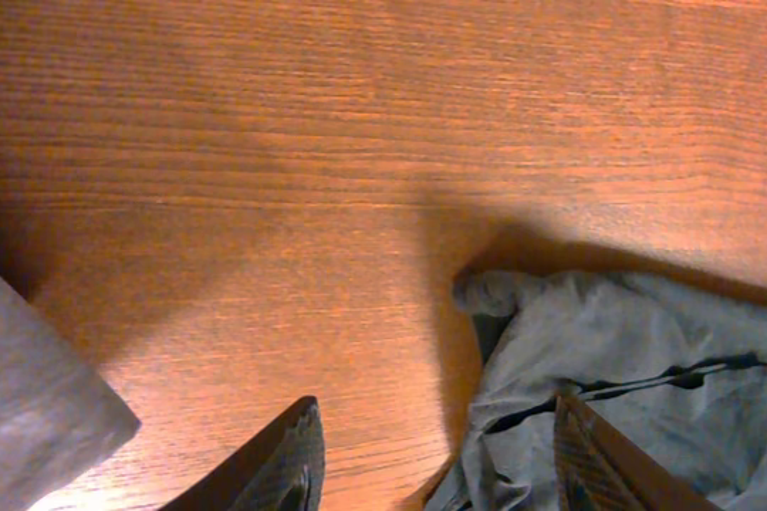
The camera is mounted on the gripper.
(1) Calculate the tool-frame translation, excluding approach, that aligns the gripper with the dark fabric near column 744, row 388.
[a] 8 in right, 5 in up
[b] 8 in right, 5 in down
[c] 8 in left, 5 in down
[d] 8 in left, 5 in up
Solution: b
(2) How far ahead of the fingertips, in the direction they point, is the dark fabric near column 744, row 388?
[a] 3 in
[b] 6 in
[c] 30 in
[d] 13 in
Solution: b
